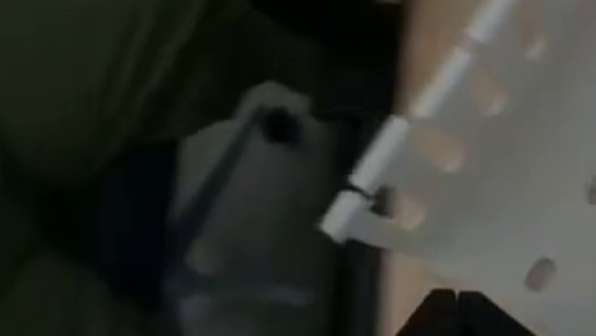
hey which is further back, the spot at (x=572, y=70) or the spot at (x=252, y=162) spot at (x=252, y=162)
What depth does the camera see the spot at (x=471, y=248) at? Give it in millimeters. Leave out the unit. 128
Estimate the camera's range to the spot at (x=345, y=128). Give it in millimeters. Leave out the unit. 152
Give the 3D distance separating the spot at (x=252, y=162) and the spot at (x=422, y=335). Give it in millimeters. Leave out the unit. 900
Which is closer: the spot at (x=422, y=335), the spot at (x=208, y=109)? spot at (x=422, y=335)
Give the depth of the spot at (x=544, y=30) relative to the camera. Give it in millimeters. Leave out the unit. 127
